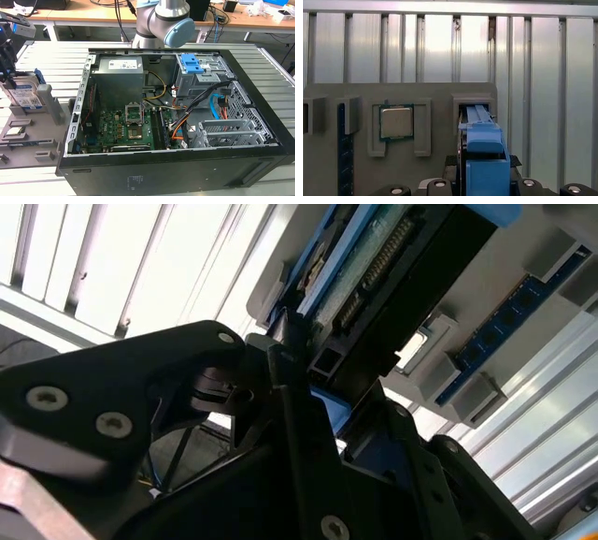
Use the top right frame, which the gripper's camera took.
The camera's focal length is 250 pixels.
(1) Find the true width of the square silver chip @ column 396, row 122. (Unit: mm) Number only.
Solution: 32
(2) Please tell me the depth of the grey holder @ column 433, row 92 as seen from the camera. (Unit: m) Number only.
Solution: 0.269
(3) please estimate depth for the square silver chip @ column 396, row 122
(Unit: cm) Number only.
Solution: 25.9
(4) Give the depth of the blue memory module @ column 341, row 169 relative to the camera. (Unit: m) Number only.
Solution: 0.245
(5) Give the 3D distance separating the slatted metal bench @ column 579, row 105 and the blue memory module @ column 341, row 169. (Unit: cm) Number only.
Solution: 26.1
